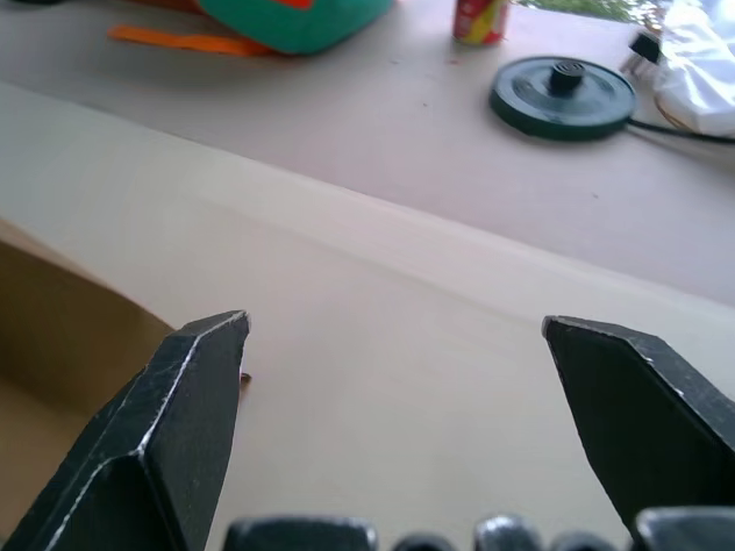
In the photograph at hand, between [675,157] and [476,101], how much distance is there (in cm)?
16.0

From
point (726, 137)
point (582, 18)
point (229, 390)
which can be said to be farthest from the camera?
point (582, 18)

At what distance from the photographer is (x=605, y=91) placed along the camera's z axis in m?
0.38

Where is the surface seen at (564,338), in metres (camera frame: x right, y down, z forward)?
(0.041, 0.013, 0.096)

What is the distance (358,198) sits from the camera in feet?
1.05

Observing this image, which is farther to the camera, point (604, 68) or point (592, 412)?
point (604, 68)

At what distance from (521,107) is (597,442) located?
33.3cm

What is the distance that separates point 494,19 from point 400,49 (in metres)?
0.10

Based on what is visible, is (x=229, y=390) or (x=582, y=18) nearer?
(x=229, y=390)

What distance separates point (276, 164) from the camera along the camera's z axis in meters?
0.35

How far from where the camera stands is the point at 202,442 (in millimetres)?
70

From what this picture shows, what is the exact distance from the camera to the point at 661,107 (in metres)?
0.36

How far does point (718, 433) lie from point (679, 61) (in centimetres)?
41.9

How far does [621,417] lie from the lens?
7.5cm

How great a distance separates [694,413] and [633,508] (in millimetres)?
22

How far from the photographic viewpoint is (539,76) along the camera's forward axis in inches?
15.25

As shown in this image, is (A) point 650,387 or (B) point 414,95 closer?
(A) point 650,387

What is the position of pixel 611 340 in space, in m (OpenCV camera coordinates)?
(0.042, 0.011, 0.079)

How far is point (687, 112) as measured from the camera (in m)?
0.35

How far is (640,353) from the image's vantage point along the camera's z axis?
2.85 inches

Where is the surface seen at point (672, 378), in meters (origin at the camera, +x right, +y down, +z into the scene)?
(0.045, 0.015, 0.067)

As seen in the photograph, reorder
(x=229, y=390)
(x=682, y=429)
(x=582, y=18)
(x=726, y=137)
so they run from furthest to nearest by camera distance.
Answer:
(x=582, y=18) → (x=726, y=137) → (x=229, y=390) → (x=682, y=429)

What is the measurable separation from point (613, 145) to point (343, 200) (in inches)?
8.59
